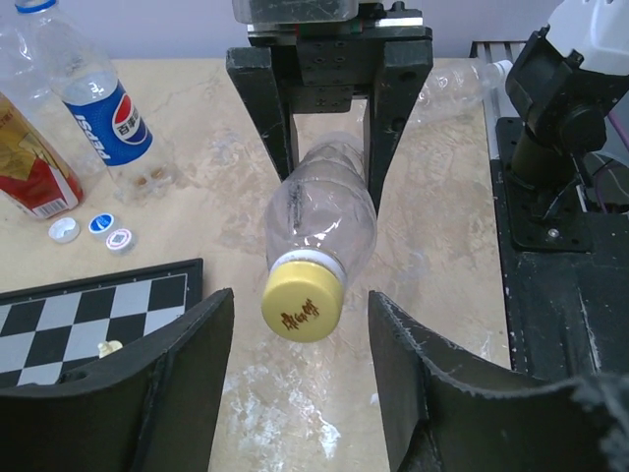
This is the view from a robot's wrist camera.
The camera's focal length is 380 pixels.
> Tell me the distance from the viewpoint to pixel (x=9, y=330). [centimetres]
About 35.7 cm
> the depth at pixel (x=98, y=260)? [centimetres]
About 42.3 cm
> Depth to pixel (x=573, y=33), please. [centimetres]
About 28.6 cm
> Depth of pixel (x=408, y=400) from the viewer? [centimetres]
About 8.5 cm
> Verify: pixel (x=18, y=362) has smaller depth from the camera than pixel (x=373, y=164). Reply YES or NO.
NO
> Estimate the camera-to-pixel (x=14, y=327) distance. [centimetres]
About 35.9 cm
